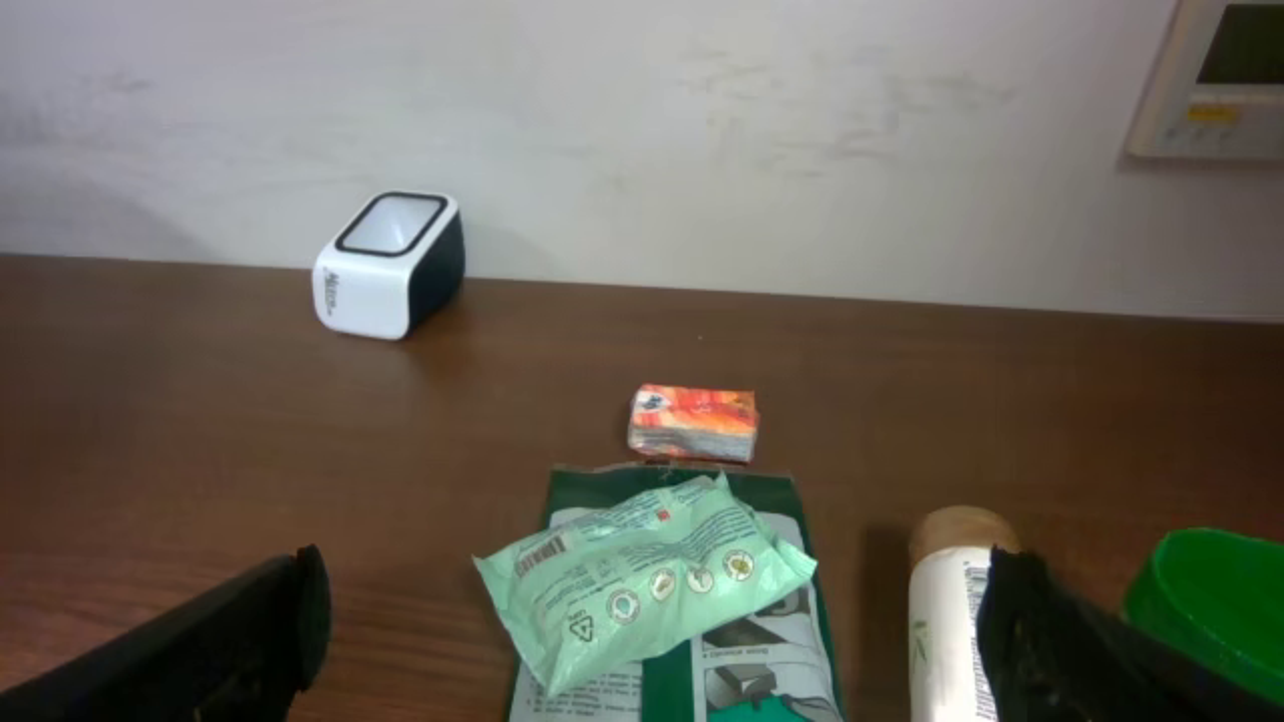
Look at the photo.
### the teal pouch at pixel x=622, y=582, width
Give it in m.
The real-world width of the teal pouch at pixel x=622, y=582 is close to 0.066 metres.

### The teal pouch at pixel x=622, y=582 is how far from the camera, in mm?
The teal pouch at pixel x=622, y=582 has a depth from the camera of 256 millimetres.

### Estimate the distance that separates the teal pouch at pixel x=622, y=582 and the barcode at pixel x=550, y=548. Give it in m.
In the real scene, the teal pouch at pixel x=622, y=582 and the barcode at pixel x=550, y=548 are separated by 0.039 metres, point to point.

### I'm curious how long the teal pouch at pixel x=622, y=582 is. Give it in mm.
At full length, the teal pouch at pixel x=622, y=582 measures close to 115 millimetres.

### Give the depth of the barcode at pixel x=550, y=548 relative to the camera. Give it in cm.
The estimated depth of the barcode at pixel x=550, y=548 from the camera is 27.9 centimetres.

